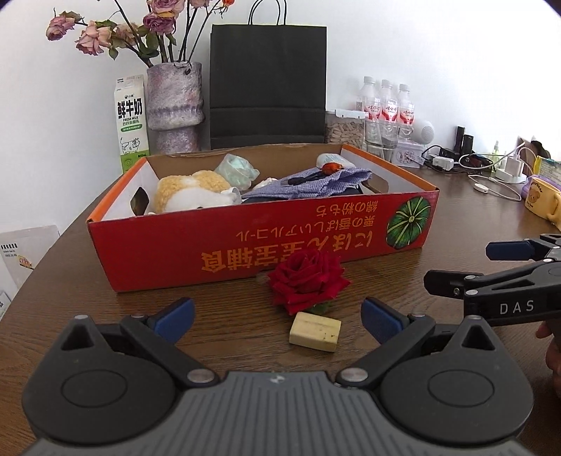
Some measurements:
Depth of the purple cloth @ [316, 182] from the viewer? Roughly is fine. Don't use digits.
twenty-four centimetres
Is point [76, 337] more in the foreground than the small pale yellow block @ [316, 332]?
yep
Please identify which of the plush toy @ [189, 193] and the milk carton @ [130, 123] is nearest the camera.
the plush toy
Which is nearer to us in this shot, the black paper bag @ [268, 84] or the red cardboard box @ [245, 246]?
the red cardboard box
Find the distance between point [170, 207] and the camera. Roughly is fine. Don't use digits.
twenty-five centimetres
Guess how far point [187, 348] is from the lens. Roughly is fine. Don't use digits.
sixteen centimetres
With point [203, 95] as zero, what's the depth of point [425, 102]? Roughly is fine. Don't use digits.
thirteen centimetres
